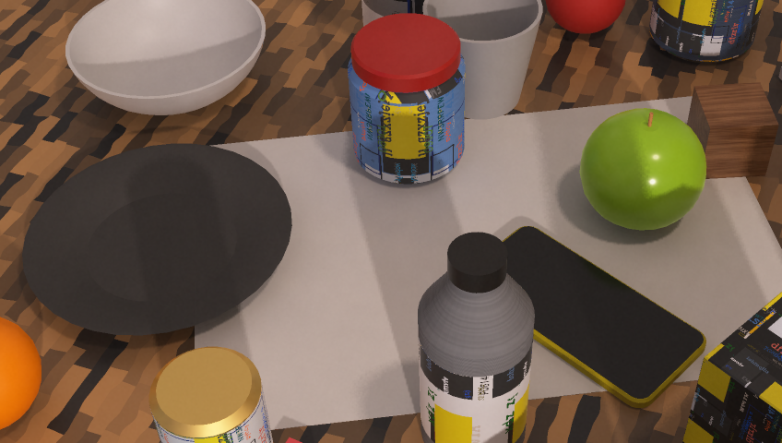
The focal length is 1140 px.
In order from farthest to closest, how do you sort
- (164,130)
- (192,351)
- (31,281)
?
(164,130) > (31,281) > (192,351)

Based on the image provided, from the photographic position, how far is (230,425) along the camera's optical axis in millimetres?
520

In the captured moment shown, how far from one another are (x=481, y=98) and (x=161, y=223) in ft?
0.830

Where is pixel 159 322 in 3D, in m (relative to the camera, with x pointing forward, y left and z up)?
(0.719, 0.147, -0.064)

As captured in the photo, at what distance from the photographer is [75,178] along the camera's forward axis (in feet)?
2.670

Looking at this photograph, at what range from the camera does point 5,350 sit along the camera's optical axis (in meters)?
0.652

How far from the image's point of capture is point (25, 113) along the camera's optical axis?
0.896 meters

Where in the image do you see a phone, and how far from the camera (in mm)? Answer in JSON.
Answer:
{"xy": [600, 320], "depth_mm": 715}

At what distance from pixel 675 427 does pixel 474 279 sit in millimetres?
191

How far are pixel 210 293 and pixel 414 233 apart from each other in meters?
0.147

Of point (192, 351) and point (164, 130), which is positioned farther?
point (164, 130)

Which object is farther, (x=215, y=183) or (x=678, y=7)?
(x=678, y=7)

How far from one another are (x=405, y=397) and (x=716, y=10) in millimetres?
402

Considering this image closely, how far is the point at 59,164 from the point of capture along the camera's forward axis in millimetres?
852

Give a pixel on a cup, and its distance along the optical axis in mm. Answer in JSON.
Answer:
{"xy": [491, 59], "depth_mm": 818}

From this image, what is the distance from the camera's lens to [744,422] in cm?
55.6

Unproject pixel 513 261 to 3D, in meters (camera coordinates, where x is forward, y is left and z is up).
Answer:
(0.753, -0.081, -0.027)

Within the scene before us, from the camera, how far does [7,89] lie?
91.9 cm

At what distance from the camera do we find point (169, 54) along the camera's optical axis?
3.077 feet
